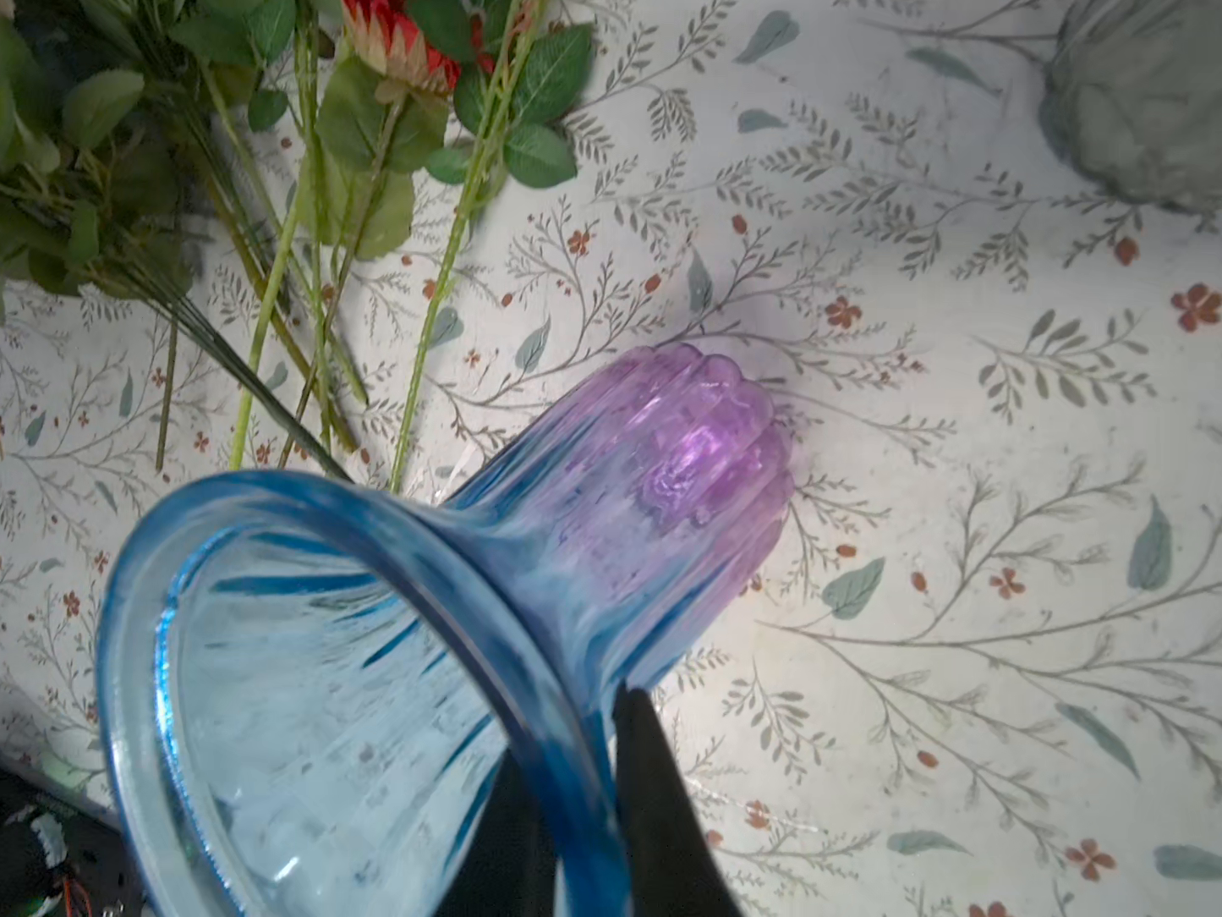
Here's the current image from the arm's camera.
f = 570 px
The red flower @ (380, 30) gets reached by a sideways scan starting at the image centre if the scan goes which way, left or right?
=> Left
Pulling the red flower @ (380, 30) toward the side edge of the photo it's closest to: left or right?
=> Left
